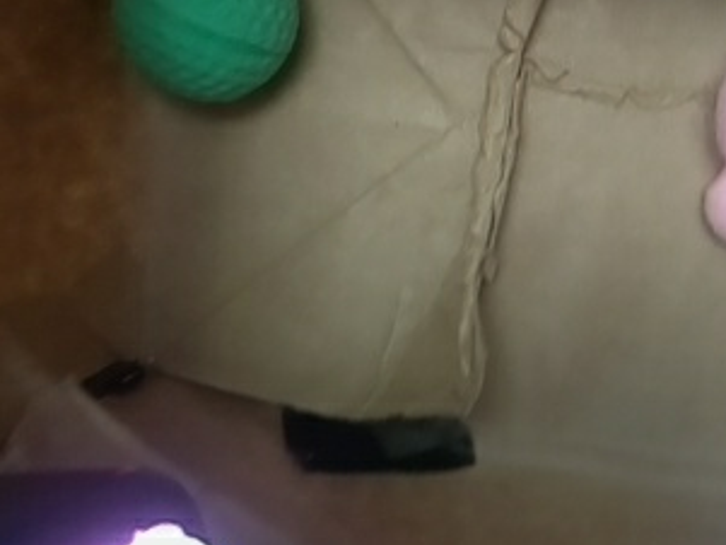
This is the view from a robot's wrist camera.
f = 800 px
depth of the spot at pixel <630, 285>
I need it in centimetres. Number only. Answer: 19.5
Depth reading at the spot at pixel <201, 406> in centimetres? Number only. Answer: 21.9
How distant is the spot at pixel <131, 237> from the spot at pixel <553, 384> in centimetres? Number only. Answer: 11.7
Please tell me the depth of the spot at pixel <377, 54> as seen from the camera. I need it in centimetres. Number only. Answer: 20.2
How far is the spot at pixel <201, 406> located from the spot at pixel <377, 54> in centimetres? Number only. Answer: 10.3
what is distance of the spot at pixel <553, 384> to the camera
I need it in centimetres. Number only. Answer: 20.1
